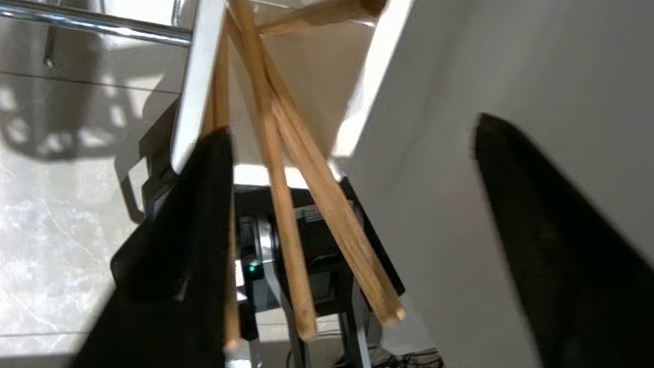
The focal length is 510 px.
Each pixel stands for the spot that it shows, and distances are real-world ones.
Judging from the image, how far is pixel (x=102, y=84) from pixel (x=3, y=98)?
=> 142 millimetres.
Out of pixel (x=102, y=84) and pixel (x=484, y=62), which is closer in?
=> Pixel (x=484, y=62).
what is distance of pixel (x=3, y=98) to the camera
=> 740 millimetres.
Say whether pixel (x=93, y=67) sits closer to the lens than pixel (x=109, y=225) does. True or false?
=> True.
What depth does the camera see pixel (x=90, y=253) at?
=> 959 millimetres.
